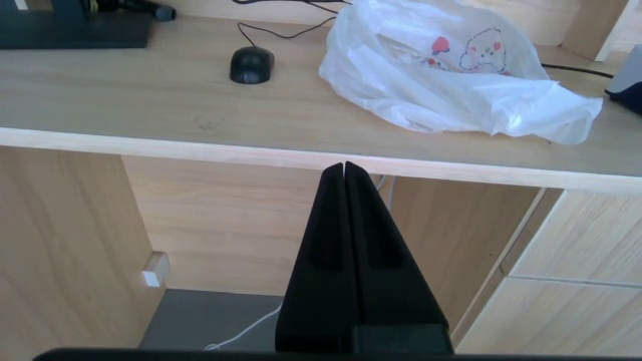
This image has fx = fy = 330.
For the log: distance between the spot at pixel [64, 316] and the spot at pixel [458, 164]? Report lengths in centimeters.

Estimated: 87.8cm.

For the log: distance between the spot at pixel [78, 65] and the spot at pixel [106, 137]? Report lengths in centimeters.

Estimated: 21.9cm.

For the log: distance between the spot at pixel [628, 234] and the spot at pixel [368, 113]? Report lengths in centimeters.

Estimated: 30.4cm.

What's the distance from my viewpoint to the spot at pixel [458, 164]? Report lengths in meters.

Roughly 0.284m from the viewpoint.

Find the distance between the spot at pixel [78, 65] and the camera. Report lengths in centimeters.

Somewhere near 42.7cm.

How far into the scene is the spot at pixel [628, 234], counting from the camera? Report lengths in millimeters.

Roughly 343mm.

